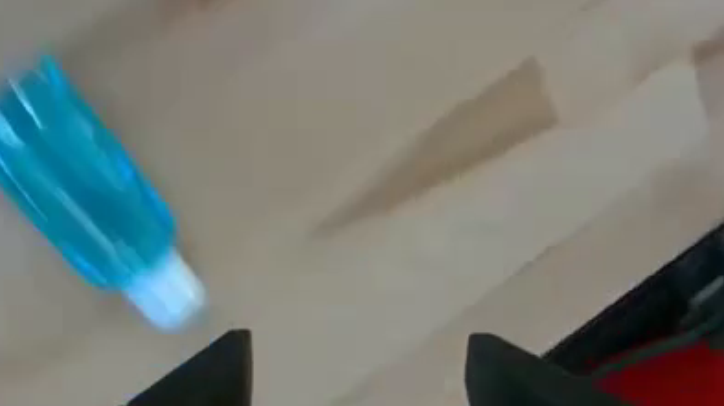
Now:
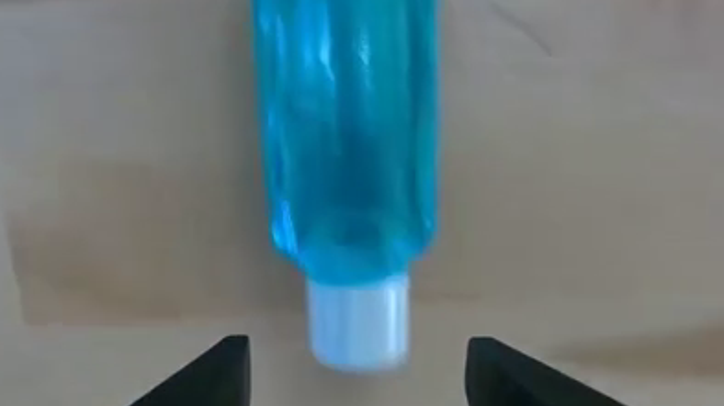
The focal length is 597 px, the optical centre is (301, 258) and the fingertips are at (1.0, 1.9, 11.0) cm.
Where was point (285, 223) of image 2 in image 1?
[85, 266]
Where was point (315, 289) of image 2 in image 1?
[129, 292]
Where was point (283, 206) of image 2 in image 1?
[77, 258]
